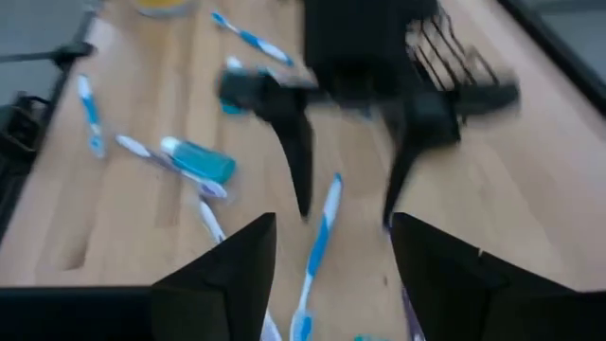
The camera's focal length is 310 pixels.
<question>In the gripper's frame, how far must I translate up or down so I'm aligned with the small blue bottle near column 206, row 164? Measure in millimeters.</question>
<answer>58 millimeters down.</answer>
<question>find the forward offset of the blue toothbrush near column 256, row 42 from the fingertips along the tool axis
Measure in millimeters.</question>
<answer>431 millimeters.</answer>
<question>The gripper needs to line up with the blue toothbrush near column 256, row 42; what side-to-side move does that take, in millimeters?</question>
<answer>89 millimeters left.</answer>
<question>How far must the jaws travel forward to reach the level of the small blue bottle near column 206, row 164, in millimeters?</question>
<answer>230 millimeters.</answer>
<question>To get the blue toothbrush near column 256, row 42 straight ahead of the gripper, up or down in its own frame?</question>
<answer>Up.</answer>
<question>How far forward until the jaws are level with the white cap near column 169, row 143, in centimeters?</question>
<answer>25.1 centimeters.</answer>
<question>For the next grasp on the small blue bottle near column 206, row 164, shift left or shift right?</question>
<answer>Left.</answer>
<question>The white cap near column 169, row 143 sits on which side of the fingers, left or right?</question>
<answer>Left.</answer>
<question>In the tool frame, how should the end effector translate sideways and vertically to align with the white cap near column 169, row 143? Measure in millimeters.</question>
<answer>171 millimeters left, then 39 millimeters down.</answer>
